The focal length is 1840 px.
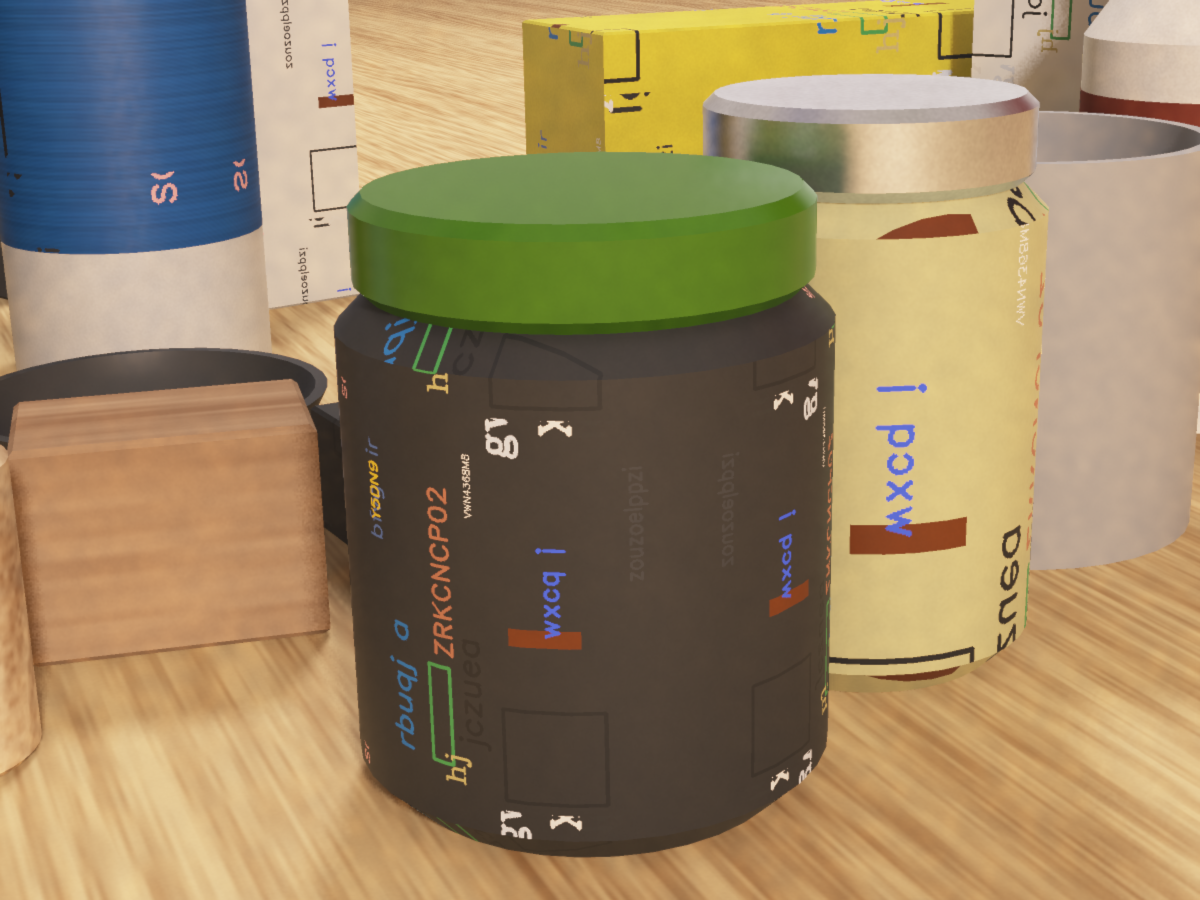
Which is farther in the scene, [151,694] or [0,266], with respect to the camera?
[0,266]

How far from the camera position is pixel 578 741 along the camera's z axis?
260 millimetres

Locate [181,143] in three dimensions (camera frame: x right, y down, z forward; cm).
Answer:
(-11.6, -8.5, 51.3)

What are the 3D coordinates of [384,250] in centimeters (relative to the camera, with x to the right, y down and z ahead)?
(-3.0, -2.8, 25.5)

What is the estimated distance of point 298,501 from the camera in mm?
345

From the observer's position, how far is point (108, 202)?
1.671 feet

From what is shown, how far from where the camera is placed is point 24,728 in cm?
30.3

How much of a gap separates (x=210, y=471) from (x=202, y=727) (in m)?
0.05

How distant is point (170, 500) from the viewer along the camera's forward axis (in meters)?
0.34

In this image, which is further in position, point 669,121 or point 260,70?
point 260,70

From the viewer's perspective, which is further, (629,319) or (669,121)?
(669,121)

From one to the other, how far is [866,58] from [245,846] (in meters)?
0.36

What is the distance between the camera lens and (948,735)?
0.31 meters

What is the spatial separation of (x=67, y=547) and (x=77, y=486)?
12mm

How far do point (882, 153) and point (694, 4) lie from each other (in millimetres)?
1766

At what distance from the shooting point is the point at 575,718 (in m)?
0.26

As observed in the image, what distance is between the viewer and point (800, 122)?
0.968 ft
